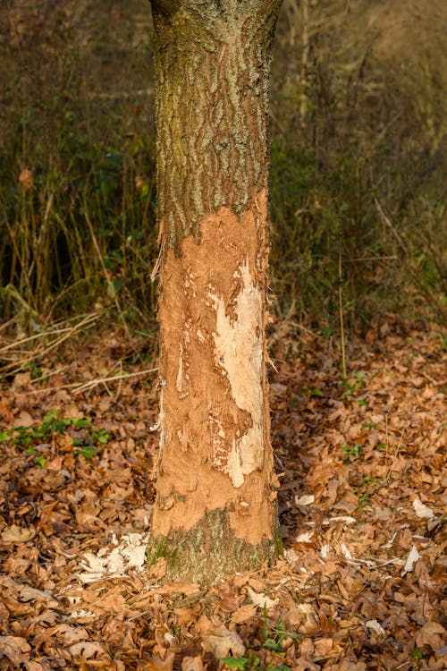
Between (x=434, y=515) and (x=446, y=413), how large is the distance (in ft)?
3.99

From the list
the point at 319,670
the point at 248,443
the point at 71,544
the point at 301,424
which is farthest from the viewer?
the point at 301,424

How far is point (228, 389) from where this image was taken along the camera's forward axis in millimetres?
2814

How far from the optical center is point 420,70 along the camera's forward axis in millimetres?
9219

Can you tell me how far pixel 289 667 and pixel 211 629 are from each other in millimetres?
360

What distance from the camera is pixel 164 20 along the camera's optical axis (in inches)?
101

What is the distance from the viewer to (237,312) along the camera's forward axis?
276 cm

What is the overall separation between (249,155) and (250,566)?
1750 millimetres

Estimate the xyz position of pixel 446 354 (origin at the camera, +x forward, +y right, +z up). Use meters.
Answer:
(5.57, 1.82, -0.16)

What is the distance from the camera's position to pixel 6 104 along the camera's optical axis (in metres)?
5.82

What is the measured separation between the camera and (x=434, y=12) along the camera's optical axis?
10.1m

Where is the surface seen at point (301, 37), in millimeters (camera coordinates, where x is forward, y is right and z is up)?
(11391, 1303, 4966)

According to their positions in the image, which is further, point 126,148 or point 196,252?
point 126,148

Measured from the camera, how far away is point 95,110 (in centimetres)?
615

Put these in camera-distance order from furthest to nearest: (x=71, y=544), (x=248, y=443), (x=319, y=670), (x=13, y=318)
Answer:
1. (x=13, y=318)
2. (x=71, y=544)
3. (x=248, y=443)
4. (x=319, y=670)

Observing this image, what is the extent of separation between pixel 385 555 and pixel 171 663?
3.96 feet

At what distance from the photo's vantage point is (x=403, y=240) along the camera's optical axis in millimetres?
6426

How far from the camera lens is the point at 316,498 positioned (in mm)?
3840

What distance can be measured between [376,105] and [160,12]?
21.0 ft

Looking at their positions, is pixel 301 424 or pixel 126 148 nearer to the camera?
pixel 301 424

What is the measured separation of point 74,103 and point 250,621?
464 centimetres

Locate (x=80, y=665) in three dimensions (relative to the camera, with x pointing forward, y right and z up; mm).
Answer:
(2539, -529, -1223)

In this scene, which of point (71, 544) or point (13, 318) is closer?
point (71, 544)
